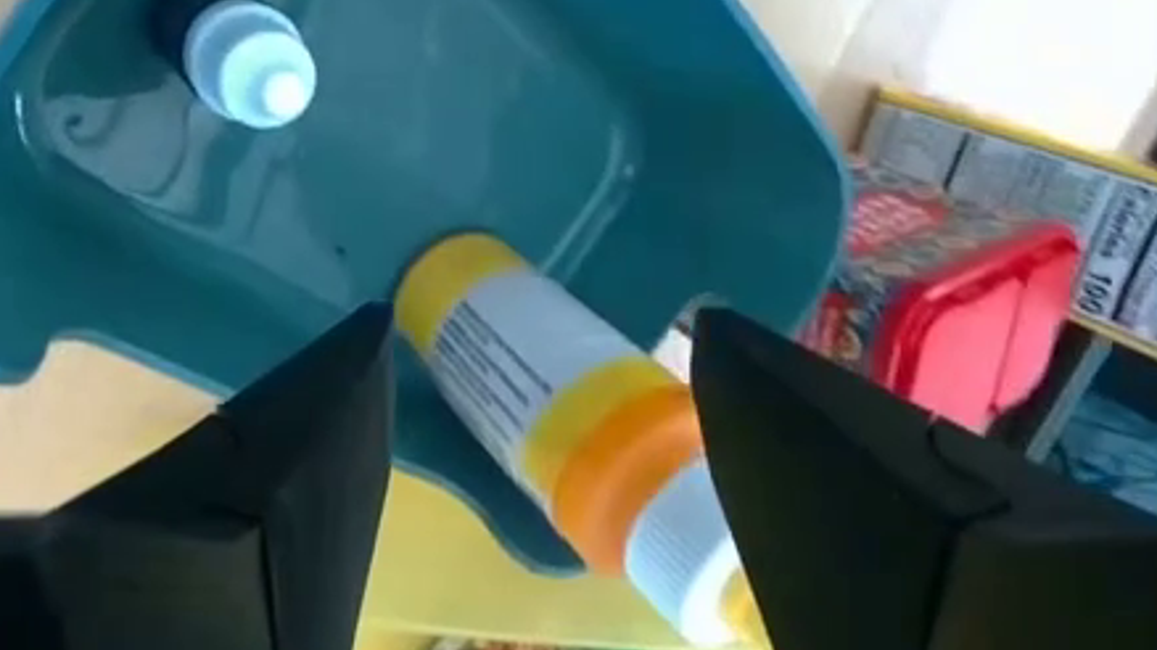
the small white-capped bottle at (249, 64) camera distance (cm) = 11.7
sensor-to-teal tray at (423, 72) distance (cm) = 18.1
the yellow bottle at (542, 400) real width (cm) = 3.3
